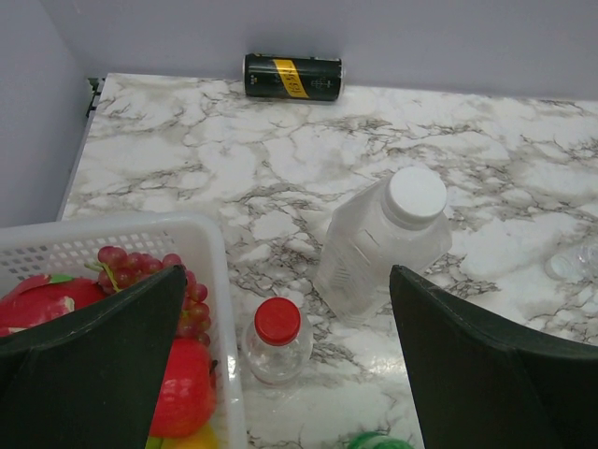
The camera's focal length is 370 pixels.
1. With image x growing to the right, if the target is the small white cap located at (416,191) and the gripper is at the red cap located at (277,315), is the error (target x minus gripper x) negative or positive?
positive
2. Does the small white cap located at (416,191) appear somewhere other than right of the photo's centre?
no
